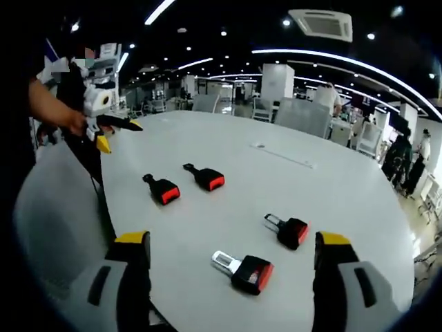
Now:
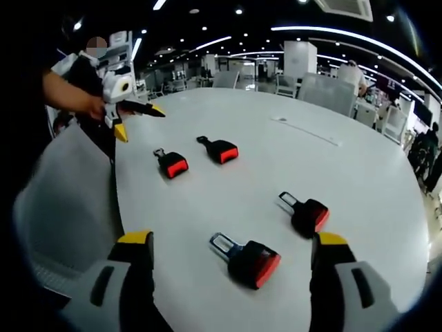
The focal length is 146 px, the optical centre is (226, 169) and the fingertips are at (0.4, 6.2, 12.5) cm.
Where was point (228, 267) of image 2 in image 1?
[231, 279]
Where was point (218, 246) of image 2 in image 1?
[219, 263]
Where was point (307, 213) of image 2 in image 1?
[290, 229]
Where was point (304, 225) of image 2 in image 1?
[288, 239]
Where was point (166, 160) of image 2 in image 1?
[158, 186]
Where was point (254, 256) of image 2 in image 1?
[252, 267]
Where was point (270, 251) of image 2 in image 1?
[265, 262]
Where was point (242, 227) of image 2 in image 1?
[237, 245]
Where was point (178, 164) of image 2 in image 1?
[171, 192]
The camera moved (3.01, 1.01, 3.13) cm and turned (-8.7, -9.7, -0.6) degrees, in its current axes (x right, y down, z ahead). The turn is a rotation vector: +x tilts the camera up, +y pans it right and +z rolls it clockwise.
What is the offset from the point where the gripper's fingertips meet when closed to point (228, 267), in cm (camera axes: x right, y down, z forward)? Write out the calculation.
Match in image 1: (231, 279)
Lens distortion: noticeable, but triangulation still works here
Without the rotation = (231, 279) rotated by (8.7, 9.7, 0.6) degrees = (254, 249)
Disparity in x = 254 - 228 = 26 px
Pixels from centre = 254 - 226 = 28 px
Depth = (focal length * move right - pixels from centre * move ahead) / disparity = (146 * 3.01 - 28 * 3.13) / 26 = (439.46 - 87.64) / 26 = 351.82 / 26 = 13.5 cm
Right of the camera ≈ 0.3 cm
Down from the camera ≈ 10.8 cm
Offset = (right, down, depth) - fingertips = (0.3, 10.8, 13.5) - (0.4, 6.2, 12.5) = (-0.1, 4.6, 1.0) cm
Would closing now pinch that exact spot? no
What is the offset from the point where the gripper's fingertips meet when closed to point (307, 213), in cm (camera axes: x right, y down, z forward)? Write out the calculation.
Match in image 1: (290, 229)
Lens distortion: too large to triangulate
Estimated depth ≈ 17.3 cm
Right of the camera ≈ 11.3 cm
Down from the camera ≈ 6.1 cm
Offset = (right, down, depth) - fingertips = (11.3, 6.1, 17.3) - (0.4, 6.2, 12.5) = (10.9, -0.1, 4.8) cm
Would closing now pinch that exact spot? no
